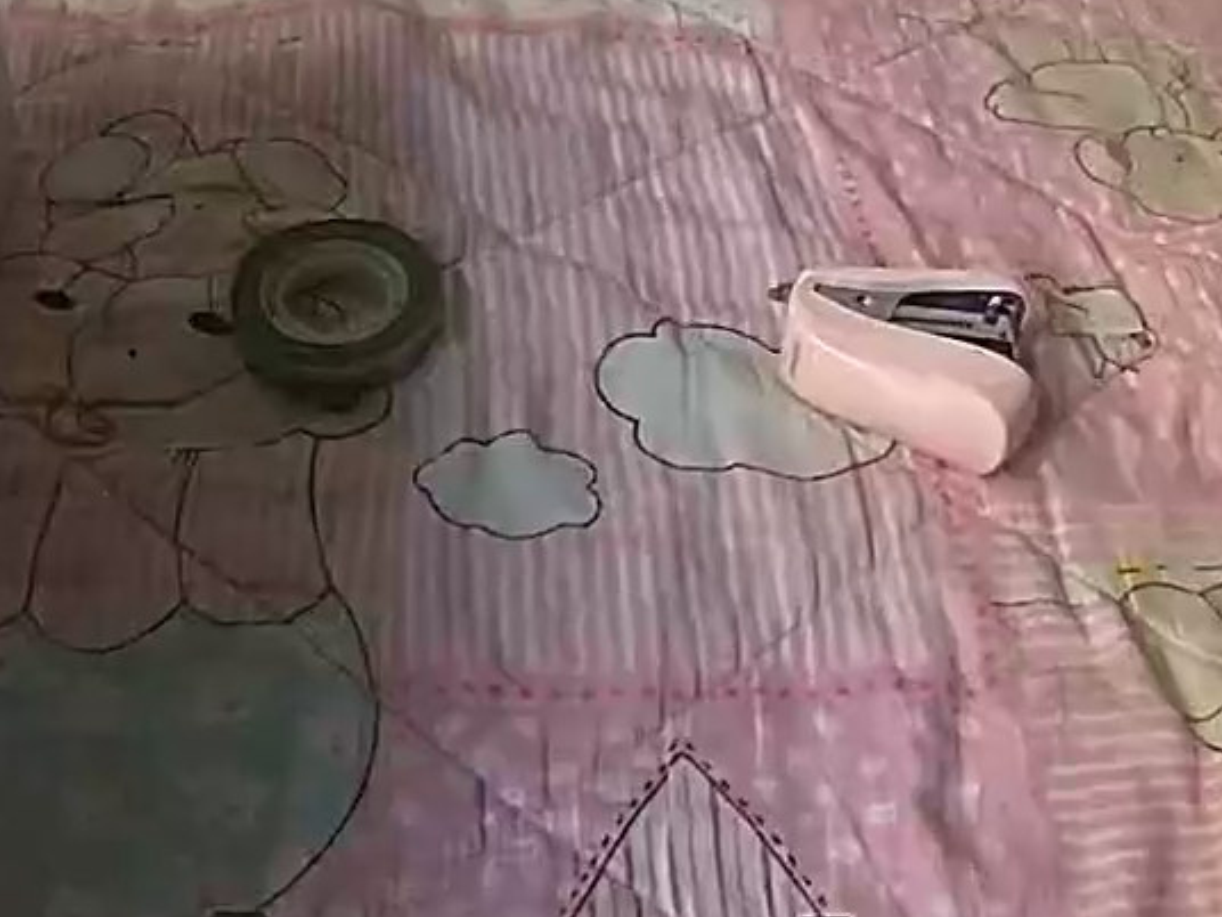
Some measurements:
Question: To reach the pink stapler, does the dark tape roll need to go left or right, judging by the image?
Answer: right

Question: Is the pink stapler too wide for a 3cm grip? Write 1 for yes and 0 for no.
Answer: 1

Question: Is the dark tape roll narrow enough to grasp if the fingers open to 2cm? Write 1 for yes and 0 for no.
Answer: 0

